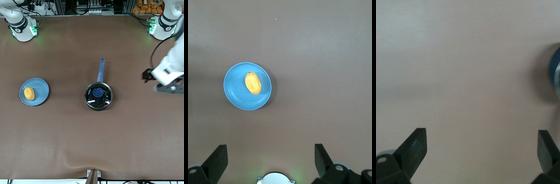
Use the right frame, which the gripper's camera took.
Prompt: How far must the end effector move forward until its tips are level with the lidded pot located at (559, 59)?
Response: 10.9 in

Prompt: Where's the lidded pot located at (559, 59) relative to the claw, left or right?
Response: Right

